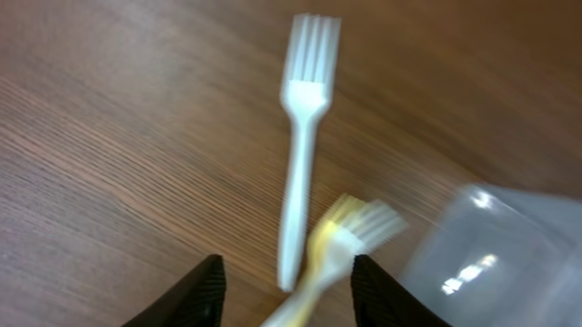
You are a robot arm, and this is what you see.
A gripper closing on the white utensil handle seen at (296, 200) needs an opening of about 0.7 in.
A ruler laid along the white utensil handle seen at (296, 200) would read about 4.7 in.
